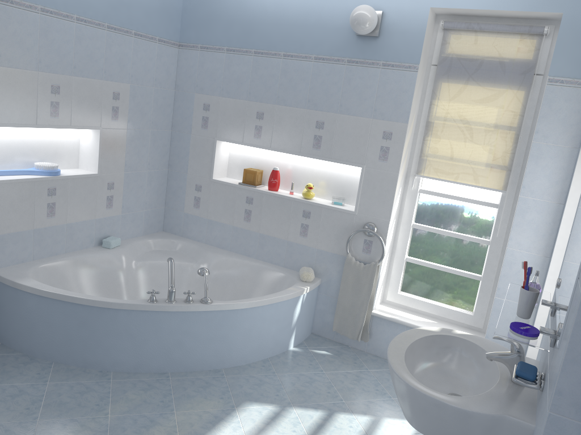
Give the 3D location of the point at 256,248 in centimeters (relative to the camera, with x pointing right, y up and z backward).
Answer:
(-27, -25, -401)

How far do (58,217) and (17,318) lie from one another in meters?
0.73

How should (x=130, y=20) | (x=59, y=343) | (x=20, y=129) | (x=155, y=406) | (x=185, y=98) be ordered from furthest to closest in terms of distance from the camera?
(x=185, y=98), (x=130, y=20), (x=20, y=129), (x=59, y=343), (x=155, y=406)

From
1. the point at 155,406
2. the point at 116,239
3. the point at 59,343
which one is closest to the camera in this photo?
the point at 155,406

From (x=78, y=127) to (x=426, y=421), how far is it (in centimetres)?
287

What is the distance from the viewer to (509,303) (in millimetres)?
1779

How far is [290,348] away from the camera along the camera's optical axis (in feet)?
11.8

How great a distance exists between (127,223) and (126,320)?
1279mm

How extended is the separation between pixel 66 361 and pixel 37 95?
1.63 metres

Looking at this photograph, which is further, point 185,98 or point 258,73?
point 185,98

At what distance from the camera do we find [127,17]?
3577 mm

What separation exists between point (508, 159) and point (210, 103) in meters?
2.26

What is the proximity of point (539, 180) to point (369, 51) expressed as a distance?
4.47 ft

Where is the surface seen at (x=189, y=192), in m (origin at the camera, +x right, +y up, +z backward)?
(-0.85, 0.21, -4.25)

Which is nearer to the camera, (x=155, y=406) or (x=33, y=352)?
(x=155, y=406)

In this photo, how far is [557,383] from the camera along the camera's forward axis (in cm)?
129

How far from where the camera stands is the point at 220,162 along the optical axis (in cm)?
416

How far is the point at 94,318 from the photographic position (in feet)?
9.56

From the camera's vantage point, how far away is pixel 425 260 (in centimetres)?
360

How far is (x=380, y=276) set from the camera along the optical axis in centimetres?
360

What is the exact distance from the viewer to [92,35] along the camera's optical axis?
3.35 metres

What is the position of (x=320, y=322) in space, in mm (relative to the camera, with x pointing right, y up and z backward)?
(231, -802, -3832)
